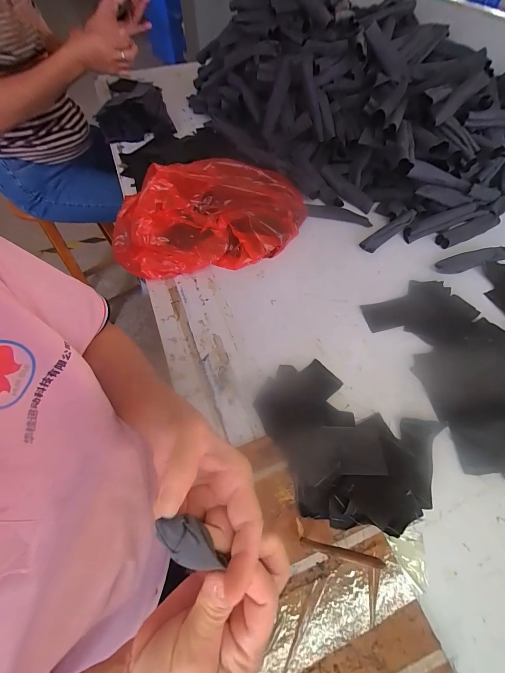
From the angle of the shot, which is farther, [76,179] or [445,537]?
[76,179]

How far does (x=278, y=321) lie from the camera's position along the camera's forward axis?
1.670ft

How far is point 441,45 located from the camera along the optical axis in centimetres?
67.0

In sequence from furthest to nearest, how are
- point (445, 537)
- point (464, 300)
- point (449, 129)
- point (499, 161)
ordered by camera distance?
point (499, 161), point (449, 129), point (464, 300), point (445, 537)

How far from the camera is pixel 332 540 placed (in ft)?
1.125

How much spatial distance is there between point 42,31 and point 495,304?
1226 mm

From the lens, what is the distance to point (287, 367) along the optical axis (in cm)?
46.4

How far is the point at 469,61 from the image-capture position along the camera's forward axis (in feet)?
2.019

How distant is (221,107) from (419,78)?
0.497 meters

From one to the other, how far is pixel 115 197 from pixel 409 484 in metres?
0.993

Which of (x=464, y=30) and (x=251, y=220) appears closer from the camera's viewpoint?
(x=251, y=220)

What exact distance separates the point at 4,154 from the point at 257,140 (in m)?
0.657

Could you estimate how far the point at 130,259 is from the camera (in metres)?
0.512

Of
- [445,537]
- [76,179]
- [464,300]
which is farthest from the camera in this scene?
[76,179]

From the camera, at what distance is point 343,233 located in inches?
24.34

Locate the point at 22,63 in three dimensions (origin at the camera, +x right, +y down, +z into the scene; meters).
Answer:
(-0.540, -0.641, 0.657)

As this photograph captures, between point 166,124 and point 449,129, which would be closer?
point 449,129

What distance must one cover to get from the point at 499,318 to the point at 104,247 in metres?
1.947

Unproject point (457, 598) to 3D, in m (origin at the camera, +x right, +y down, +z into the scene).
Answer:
(0.221, 0.281, 0.327)

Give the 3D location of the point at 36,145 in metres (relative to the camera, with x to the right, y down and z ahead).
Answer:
(-0.576, -0.509, 0.754)

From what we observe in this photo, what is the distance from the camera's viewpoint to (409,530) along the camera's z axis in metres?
0.357

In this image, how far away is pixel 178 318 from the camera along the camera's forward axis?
0.510 m

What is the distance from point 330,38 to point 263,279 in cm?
61.7
